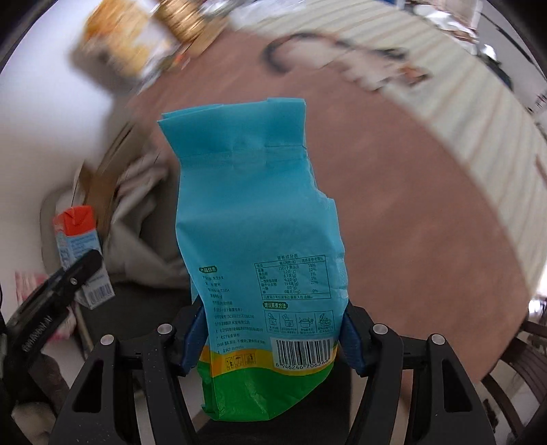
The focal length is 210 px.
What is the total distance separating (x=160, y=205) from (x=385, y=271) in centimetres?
68.8

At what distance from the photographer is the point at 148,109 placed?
349mm

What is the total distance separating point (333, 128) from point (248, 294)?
252 mm

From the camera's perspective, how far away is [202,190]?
93 mm

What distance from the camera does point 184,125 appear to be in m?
0.081

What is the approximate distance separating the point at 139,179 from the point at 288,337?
2.246ft

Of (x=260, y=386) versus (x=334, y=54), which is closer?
(x=260, y=386)

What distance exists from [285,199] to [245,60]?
1.262 ft

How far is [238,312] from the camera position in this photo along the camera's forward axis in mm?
91

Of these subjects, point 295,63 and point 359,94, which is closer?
point 359,94

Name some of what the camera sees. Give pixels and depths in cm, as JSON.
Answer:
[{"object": "snack bag", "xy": [256, 246], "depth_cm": 9.1}]

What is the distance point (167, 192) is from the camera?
0.648 metres

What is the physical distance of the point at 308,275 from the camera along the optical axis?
9.1 cm

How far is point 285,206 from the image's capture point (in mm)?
90

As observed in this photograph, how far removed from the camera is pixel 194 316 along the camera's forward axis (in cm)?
8.4

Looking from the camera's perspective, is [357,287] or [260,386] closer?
[260,386]

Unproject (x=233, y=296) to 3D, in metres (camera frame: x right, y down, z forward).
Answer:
(-0.017, 0.029, 0.091)

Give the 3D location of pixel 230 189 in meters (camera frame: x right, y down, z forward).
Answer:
(-0.018, -0.019, 0.093)
